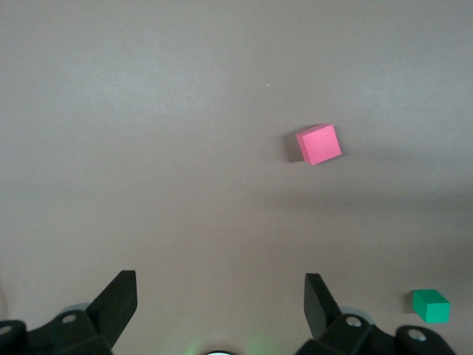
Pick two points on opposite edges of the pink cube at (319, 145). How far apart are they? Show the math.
Real size ≈ 6.5 cm
Edge pixels: (313, 127), (324, 160)
Size in pixels = sqrt((324 - 313)^2 + (160 - 127)^2) = 35 px
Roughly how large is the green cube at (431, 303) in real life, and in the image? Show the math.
Real size ≈ 7.1 cm
Edge pixels: (431, 289), (431, 322)
Size in pixels = 322 - 289 = 33 px
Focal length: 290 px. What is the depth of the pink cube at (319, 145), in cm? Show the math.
Depth = focal length * real size / size in pixels = 290 * 6.5 / 35 = 53.9 cm
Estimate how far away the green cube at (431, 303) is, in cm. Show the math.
Depth = focal length * real size / size in pixels = 290 * 7.1 / 33 = 62.4 cm
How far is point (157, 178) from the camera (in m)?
0.609
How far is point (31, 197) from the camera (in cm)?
62.2
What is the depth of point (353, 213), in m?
0.623
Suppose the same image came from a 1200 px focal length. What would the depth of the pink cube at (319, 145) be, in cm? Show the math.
Depth = focal length * real size / size in pixels = 1200 * 6.5 / 35 = 222.9 cm
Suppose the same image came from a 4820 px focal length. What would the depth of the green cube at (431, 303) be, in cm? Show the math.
Depth = focal length * real size / size in pixels = 4820 * 7.1 / 33 = 1037.0 cm
